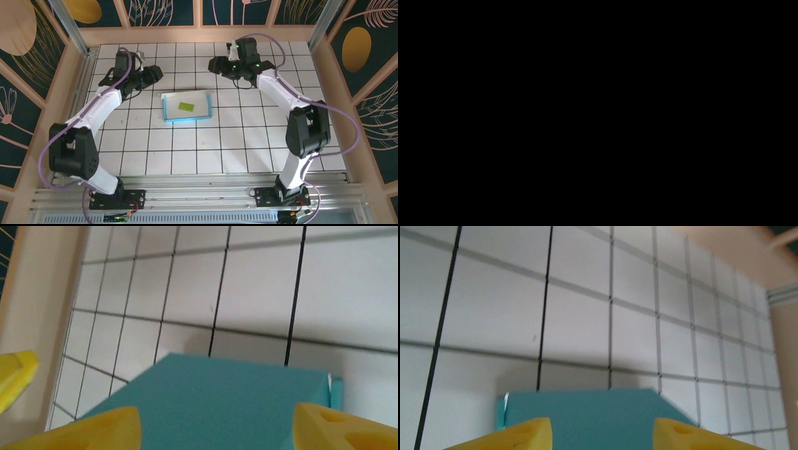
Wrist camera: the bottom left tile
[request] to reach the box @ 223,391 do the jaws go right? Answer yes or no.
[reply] Yes
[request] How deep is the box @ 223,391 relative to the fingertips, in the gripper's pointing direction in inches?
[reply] ~4.8 in
